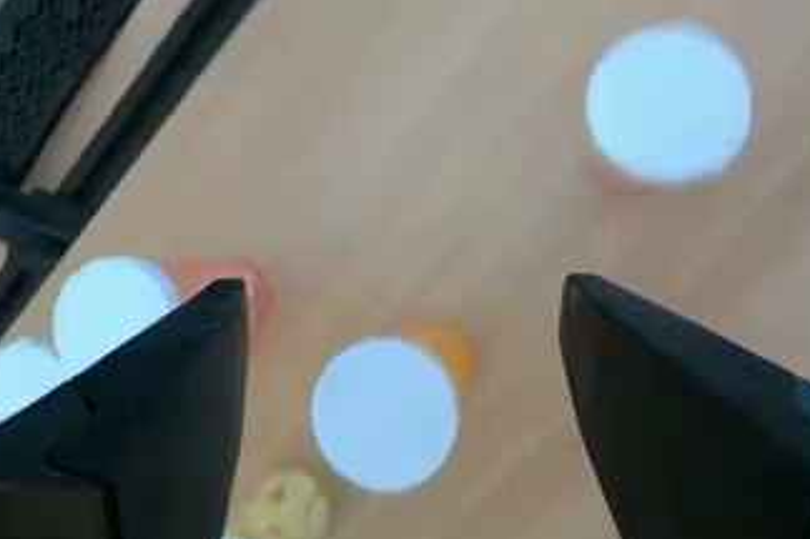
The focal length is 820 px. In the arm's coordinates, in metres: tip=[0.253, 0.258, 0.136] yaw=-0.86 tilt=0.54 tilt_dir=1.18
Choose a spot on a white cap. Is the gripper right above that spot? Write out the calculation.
White cap: pixel (668, 86)
Spot straight below the gripper: (475, 299)
Gap right in the picture ≈ 0.039 m
Gap up in the picture ≈ 0.036 m
Picture right, in the arm's axes = (cos(yaw), sin(yaw)) = (cos(-0.86), sin(-0.86)) = (0.652, -0.758)
Picture up, in the arm's axes = (-sin(yaw), cos(yaw)) = (0.758, 0.652)
Move = gap right × picture right + gap up × picture up = 0.039 × (0.652, -0.758) + 0.036 × (0.758, 0.652) = (0.053, -0.006) m
New position = tip + move = (0.253, 0.258) + (0.053, -0.006) = (0.306, 0.252) m
Length of the move = √(0.053² + (-0.006)²) = 0.053 m
Lined up (within 0.02 m)? 0.053 ≥ 0.02, so no
